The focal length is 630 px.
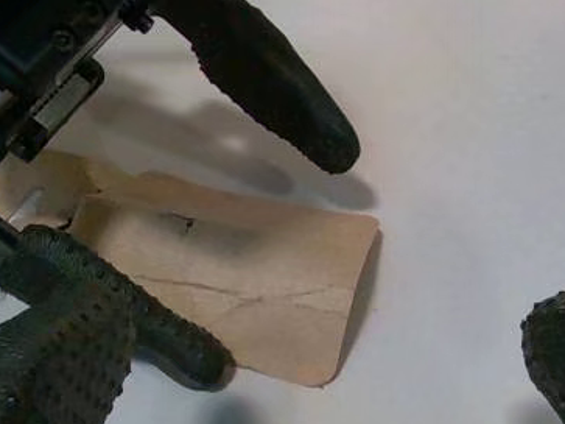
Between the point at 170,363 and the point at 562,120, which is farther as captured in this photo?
the point at 562,120

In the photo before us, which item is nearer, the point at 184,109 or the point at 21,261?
the point at 21,261

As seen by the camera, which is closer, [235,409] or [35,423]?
[35,423]

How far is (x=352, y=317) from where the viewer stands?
164 mm

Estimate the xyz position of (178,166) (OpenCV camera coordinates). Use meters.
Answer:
(-0.035, -0.015, 0.213)

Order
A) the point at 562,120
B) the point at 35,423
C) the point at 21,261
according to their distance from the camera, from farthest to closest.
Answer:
the point at 562,120, the point at 21,261, the point at 35,423

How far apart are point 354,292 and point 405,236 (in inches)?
1.10

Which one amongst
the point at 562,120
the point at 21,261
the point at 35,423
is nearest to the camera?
the point at 35,423

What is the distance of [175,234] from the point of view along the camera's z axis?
0.185 metres

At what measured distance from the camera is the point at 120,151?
0.718ft

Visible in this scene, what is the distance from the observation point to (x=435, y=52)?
0.866 feet

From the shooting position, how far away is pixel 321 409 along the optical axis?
0.476 ft

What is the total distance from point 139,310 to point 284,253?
0.048m

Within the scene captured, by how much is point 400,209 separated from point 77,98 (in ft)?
0.327

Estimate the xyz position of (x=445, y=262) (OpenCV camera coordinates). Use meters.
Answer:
(0.046, 0.015, 0.177)

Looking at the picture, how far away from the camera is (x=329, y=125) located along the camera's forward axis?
6.75 inches

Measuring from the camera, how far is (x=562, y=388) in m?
0.090

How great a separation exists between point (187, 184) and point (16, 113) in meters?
0.065

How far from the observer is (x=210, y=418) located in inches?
5.68

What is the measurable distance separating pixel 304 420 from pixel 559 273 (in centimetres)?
8.5

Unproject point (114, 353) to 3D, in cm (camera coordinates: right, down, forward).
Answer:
(-2.5, 2.1, 9.2)

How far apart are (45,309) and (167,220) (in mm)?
105

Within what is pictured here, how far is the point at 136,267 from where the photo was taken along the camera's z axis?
17.9 cm
